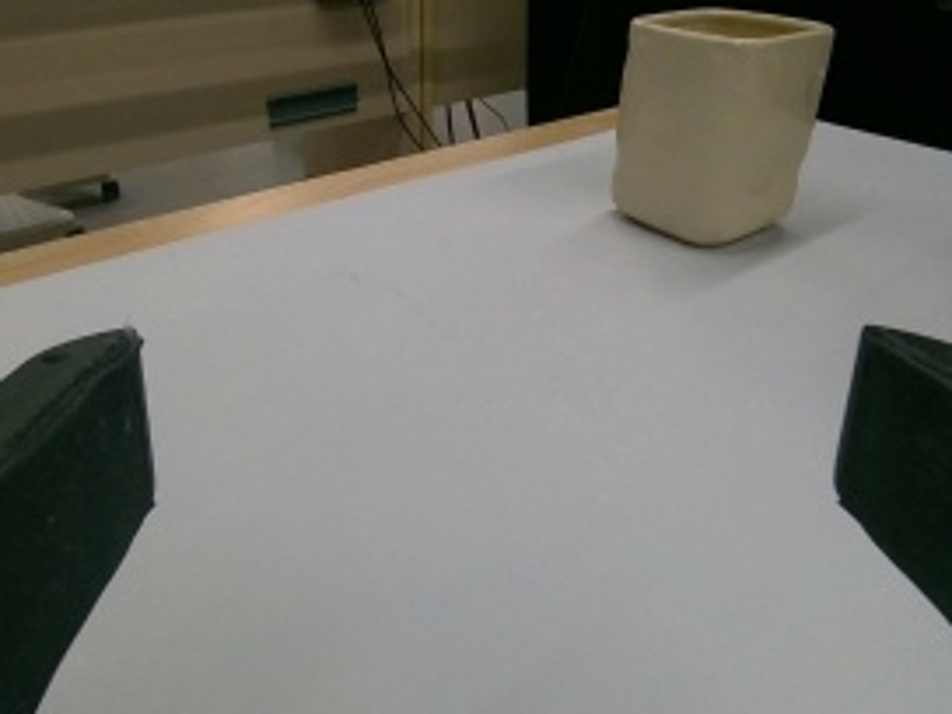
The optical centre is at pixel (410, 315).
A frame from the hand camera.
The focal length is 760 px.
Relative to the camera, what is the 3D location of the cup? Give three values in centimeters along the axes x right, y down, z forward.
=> (14.9, -9.4, 36.6)
